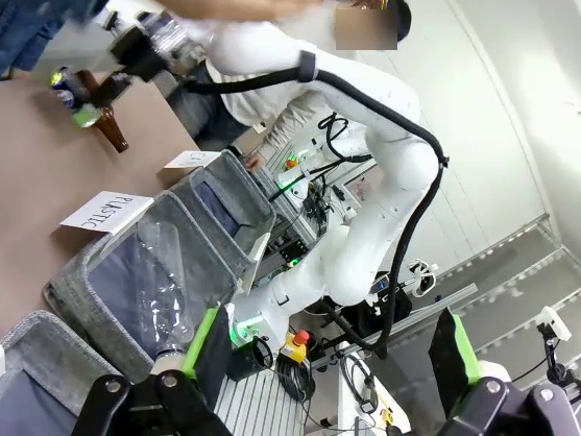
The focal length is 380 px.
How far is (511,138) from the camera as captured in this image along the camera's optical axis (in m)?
2.945

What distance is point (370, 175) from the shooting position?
286.8 cm

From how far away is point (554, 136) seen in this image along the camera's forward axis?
92.13 inches

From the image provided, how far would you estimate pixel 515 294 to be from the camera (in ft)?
9.703

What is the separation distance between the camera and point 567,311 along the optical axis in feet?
8.243

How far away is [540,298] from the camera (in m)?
2.776

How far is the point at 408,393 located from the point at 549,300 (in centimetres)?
148.9

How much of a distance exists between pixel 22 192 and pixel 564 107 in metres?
2.816

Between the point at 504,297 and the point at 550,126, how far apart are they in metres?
1.581

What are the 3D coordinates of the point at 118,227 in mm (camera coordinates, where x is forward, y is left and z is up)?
(474, 232, -12)

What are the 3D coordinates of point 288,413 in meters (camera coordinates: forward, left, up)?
(0.985, 0.009, -0.559)

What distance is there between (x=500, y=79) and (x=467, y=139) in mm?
614

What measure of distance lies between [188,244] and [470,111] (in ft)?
9.853

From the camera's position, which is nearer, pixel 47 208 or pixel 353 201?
pixel 47 208

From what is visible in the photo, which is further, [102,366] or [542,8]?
[542,8]

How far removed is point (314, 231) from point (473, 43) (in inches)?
82.97

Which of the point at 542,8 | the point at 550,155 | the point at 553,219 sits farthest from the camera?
the point at 553,219

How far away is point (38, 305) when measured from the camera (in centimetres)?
40.2

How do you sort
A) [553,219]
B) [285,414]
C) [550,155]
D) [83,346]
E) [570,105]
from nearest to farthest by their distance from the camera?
1. [83,346]
2. [285,414]
3. [570,105]
4. [550,155]
5. [553,219]

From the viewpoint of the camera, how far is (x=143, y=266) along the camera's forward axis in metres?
0.606

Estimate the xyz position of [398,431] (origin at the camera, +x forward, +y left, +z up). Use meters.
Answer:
(1.202, -0.396, -0.785)

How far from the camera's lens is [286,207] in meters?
2.040

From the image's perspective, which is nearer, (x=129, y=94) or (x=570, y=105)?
(x=129, y=94)
